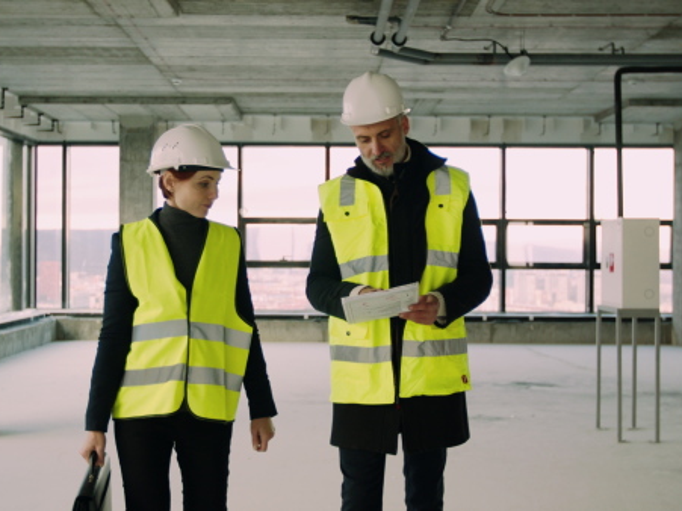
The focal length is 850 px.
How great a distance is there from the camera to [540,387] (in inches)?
319

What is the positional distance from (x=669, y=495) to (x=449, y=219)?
287 cm

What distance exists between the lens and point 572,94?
1060 cm

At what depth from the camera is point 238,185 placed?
1288 centimetres

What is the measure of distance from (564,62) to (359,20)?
6.54 feet

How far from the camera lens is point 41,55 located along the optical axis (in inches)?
333

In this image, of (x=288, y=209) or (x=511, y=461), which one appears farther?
(x=288, y=209)

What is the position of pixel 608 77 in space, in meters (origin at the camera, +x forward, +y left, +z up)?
(9.56, -2.99, 1.99)

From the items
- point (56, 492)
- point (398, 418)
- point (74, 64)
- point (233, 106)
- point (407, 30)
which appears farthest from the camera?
point (233, 106)

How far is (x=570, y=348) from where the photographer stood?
38.7 feet

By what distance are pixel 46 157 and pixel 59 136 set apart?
416 millimetres

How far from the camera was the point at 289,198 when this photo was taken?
507 inches

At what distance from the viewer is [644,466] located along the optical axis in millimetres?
5034

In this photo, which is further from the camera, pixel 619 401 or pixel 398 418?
pixel 619 401

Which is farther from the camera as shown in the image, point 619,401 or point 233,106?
point 233,106

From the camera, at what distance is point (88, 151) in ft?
42.5

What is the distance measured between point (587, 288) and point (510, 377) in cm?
457

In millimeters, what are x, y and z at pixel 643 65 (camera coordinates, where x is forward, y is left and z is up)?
(7782, -2744, 1724)

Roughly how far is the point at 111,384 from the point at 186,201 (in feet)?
1.73

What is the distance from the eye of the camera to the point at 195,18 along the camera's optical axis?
7.20m

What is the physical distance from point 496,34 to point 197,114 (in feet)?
17.5

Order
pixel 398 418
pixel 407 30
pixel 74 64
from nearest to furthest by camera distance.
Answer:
pixel 398 418
pixel 407 30
pixel 74 64

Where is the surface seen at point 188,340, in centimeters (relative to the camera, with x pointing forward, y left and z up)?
(217, 39, -22)
